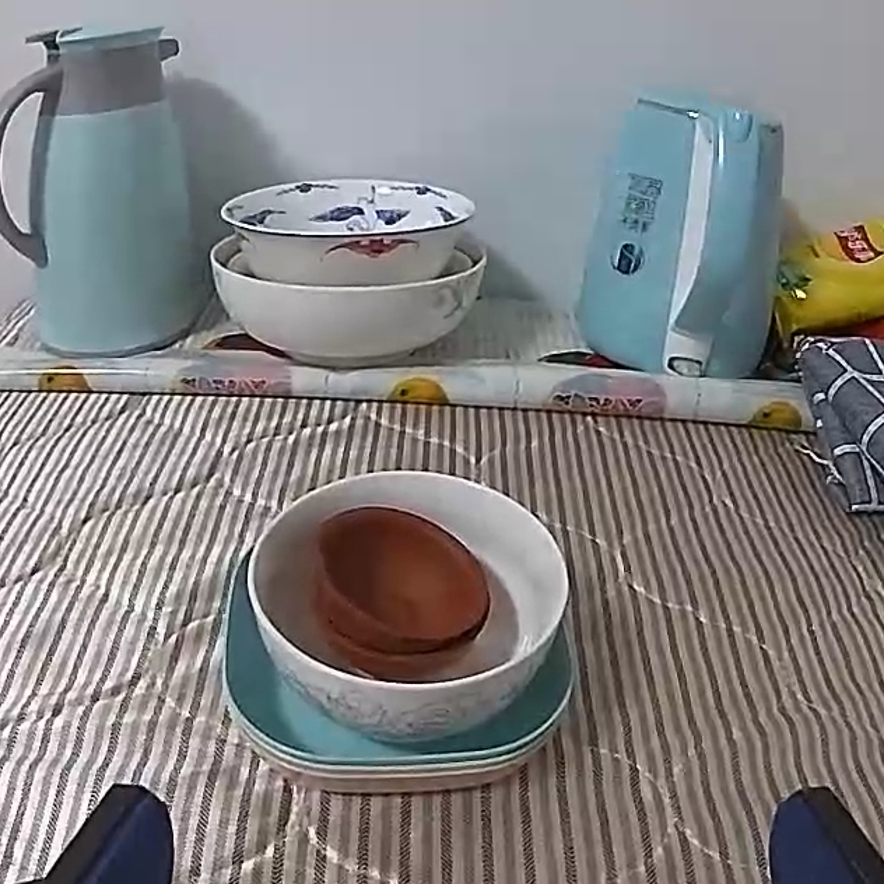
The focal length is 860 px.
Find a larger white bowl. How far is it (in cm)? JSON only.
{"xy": [347, 309], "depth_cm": 51.1}
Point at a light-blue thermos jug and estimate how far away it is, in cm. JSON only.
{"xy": [109, 197], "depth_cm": 51.1}
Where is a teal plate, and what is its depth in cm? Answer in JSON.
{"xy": [263, 715], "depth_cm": 31.4}
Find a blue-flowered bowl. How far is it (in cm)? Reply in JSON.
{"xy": [347, 211], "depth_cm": 63.5}
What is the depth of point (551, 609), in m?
0.33
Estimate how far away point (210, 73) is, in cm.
57.7
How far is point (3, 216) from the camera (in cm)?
48.6
